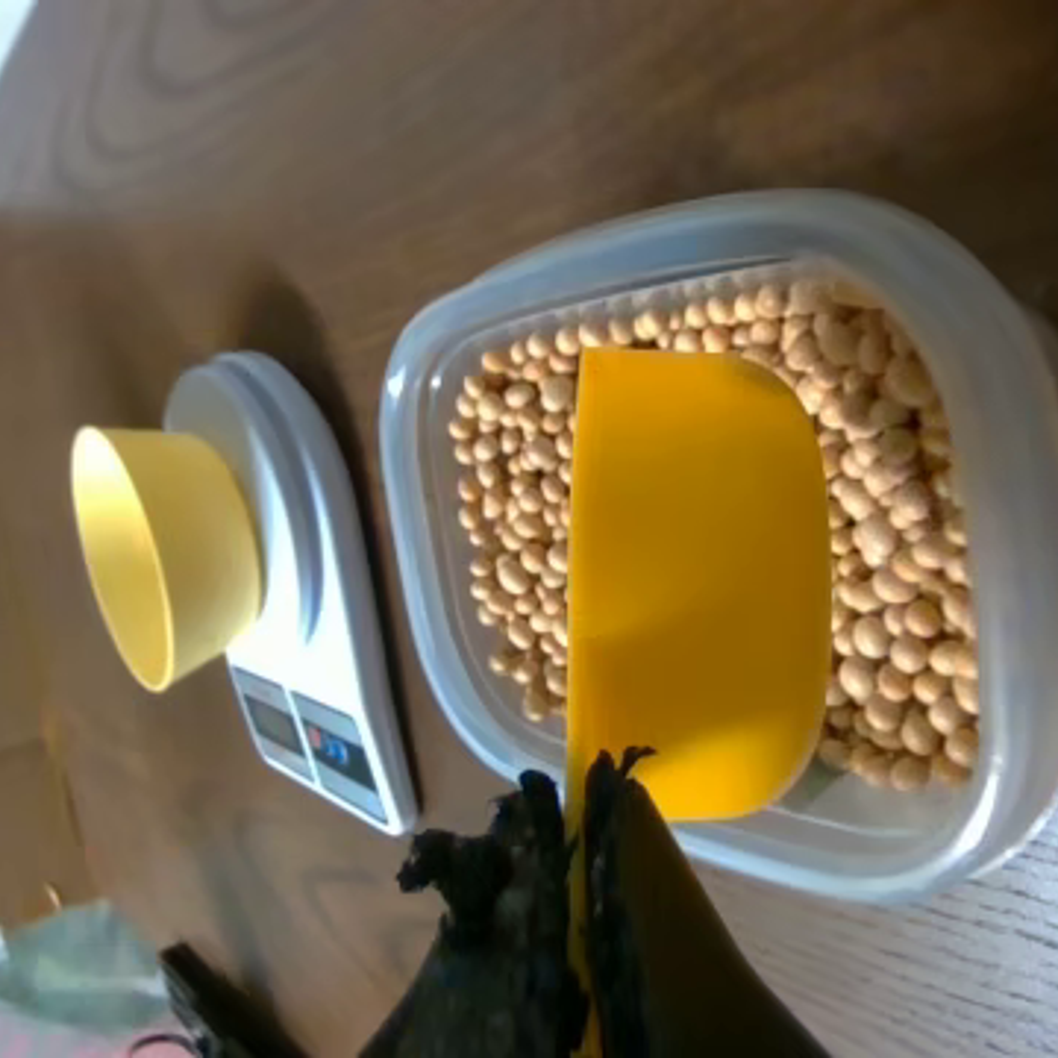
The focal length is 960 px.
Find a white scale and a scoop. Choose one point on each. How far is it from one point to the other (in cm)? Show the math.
White scale: pixel (310, 680), depth ≈ 44.0 cm
Scoop: pixel (703, 498), depth ≈ 11.8 cm
Difference across the image ≈ 14.9 cm
Depth difference = 44.0 - 11.8 = 32.2 cm
Distance = sqrt(difference across the image^2 + depth difference^2) = sqrt(14.9^2 + 32.2^2) = 35.5 cm
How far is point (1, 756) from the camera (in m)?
1.086
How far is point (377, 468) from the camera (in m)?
0.394
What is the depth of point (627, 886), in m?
0.071
